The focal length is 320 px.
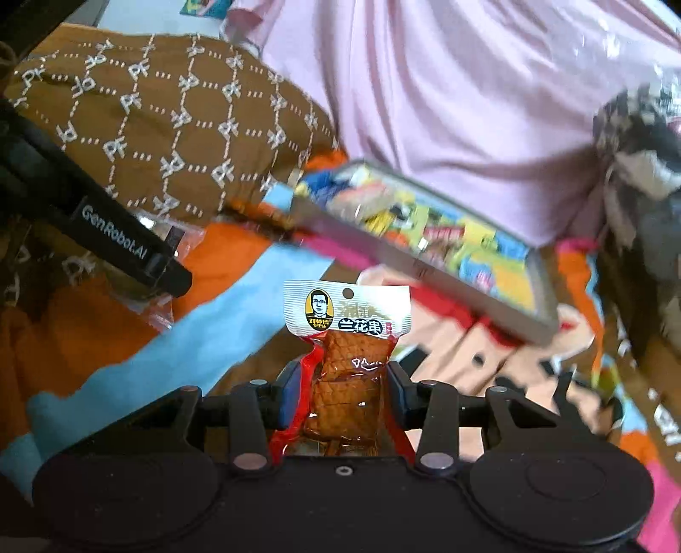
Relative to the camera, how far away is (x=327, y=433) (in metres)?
0.114

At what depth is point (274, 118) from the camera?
0.411m

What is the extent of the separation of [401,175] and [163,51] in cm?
44.8

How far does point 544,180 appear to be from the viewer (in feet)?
1.702

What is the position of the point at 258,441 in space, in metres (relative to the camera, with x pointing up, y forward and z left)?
(-0.032, 0.063, 0.019)

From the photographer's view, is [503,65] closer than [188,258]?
No

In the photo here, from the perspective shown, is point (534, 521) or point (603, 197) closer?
point (534, 521)

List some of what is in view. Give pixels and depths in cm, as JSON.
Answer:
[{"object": "tray", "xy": [426, 265], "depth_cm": 32.5}, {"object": "red tofu snack packet", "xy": [347, 340], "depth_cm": 14.4}]

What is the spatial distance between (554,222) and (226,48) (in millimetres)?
691

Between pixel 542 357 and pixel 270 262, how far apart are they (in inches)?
12.08

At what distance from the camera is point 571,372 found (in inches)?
10.38

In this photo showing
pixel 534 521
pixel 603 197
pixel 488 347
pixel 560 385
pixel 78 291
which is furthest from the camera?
pixel 603 197

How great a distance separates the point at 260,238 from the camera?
32.0 cm

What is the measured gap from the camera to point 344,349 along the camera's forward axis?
140 millimetres

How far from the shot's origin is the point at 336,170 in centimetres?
44.7

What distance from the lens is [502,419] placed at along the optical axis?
0.228 feet

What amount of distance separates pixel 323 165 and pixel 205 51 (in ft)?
0.930

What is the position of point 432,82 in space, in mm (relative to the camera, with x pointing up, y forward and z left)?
(397, 490, -167)
